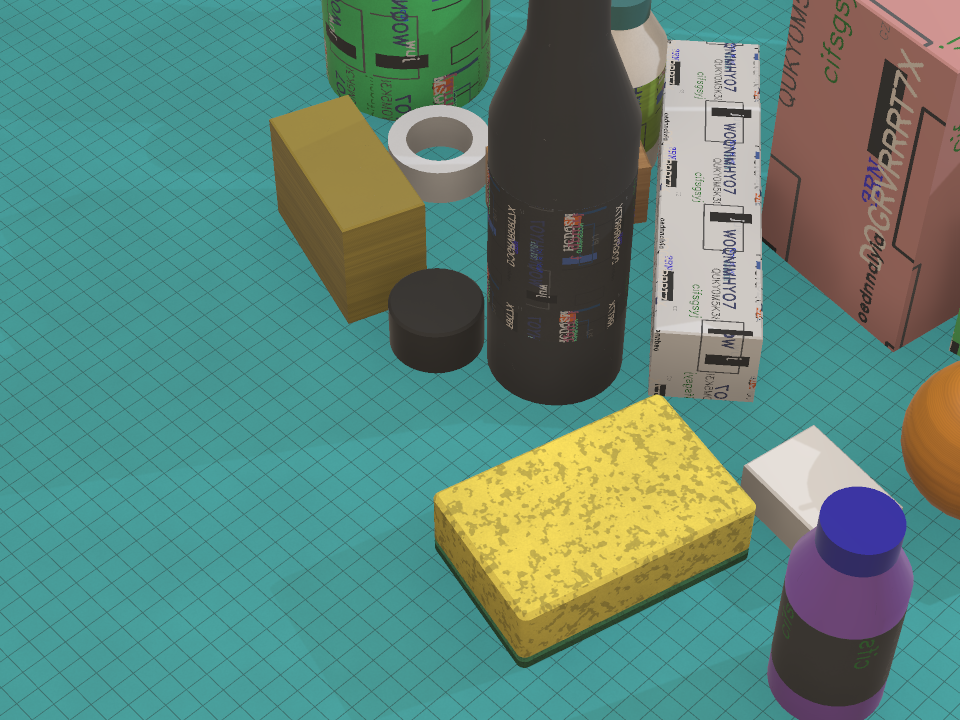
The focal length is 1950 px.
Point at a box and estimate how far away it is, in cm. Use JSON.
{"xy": [347, 204], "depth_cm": 84.4}
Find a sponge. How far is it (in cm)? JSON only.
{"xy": [591, 528], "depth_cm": 75.5}
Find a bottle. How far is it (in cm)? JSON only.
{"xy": [842, 609], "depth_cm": 68.3}
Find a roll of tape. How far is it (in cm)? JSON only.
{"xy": [443, 133], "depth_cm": 95.1}
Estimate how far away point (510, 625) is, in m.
0.741
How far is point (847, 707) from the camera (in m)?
0.725
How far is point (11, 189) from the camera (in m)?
0.936
